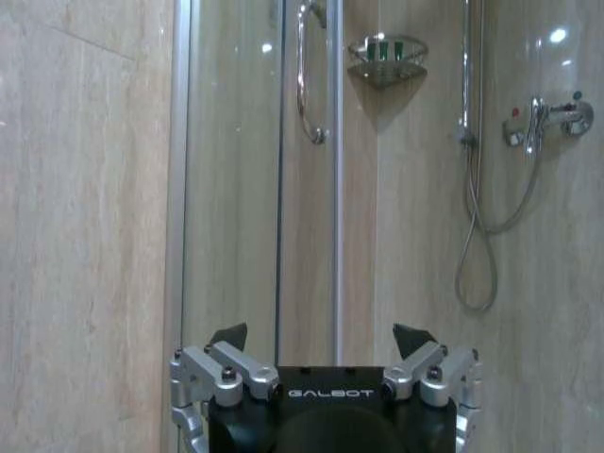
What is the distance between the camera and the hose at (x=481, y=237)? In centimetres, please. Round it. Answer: Roughly 102 cm from the viewpoint.
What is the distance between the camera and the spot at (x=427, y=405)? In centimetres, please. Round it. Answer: Roughly 13 cm from the viewpoint.
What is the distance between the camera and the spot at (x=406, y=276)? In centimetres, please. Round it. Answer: Roughly 120 cm from the viewpoint.
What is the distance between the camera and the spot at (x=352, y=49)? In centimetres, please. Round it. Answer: Roughly 119 cm from the viewpoint.
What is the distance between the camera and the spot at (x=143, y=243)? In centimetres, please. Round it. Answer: Roughly 70 cm from the viewpoint.
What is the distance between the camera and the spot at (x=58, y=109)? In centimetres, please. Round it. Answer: Roughly 60 cm from the viewpoint.
